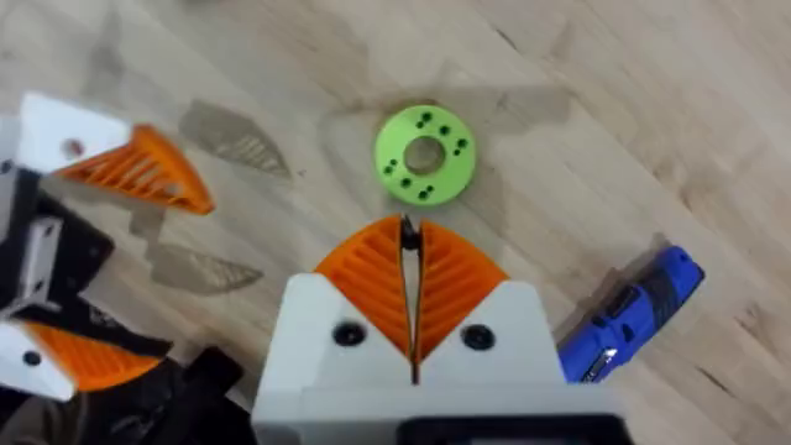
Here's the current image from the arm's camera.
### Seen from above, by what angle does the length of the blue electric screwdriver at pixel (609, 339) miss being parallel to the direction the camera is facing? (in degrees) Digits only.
43

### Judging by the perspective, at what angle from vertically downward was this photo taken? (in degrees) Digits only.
15

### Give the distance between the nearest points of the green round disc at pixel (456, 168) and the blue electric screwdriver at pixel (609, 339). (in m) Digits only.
0.176

